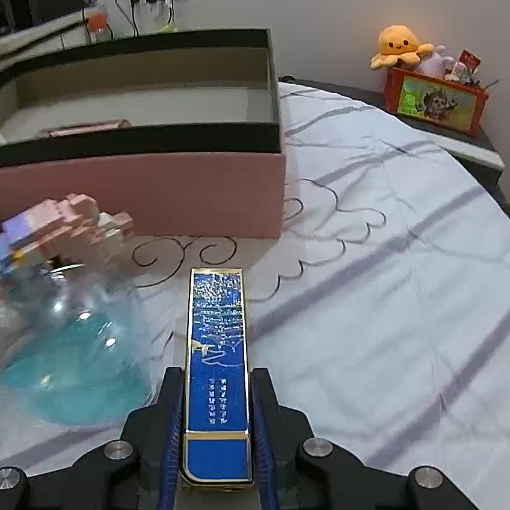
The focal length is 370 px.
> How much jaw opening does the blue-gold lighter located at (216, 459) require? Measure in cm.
2 centimetres.
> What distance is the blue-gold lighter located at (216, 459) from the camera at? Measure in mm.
91 millimetres.
